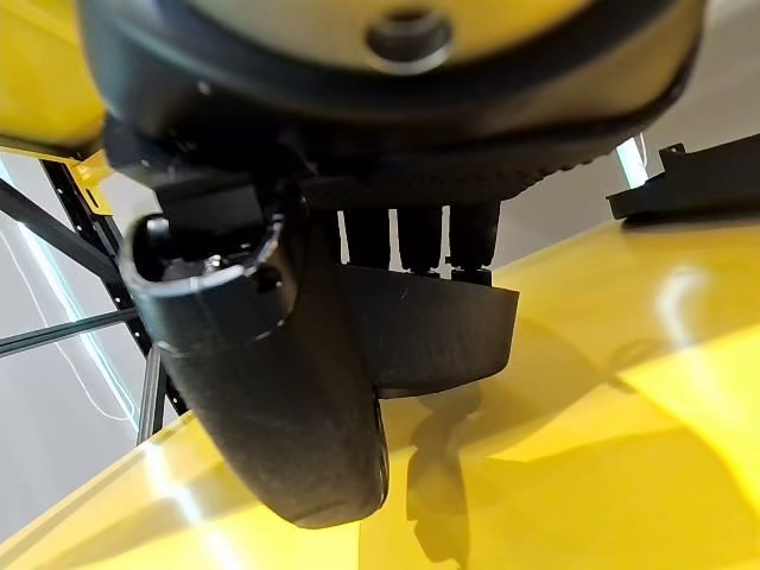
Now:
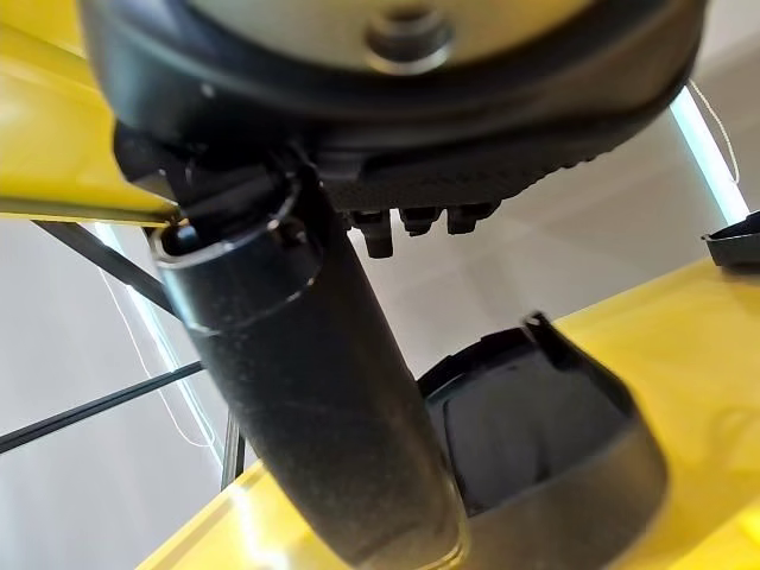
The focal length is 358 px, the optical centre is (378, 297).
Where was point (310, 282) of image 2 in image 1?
on the gripper
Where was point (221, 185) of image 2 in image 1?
on the gripper
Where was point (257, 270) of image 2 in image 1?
on the gripper
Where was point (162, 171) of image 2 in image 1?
on the gripper
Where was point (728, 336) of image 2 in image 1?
[613, 267]
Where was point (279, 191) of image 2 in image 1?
on the gripper
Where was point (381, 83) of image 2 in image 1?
on the gripper
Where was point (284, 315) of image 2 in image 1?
on the gripper
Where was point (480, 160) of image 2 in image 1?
on the gripper
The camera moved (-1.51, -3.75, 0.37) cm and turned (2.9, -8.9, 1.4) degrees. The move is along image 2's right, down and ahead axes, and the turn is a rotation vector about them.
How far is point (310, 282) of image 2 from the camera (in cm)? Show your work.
Same point in image 1: it moves with the camera, so can't triangulate
Estimated depth ≈ 5.5 cm
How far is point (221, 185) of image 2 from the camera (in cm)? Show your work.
Same point in image 1: it moves with the camera, so can't triangulate
Estimated depth ≈ 5.3 cm
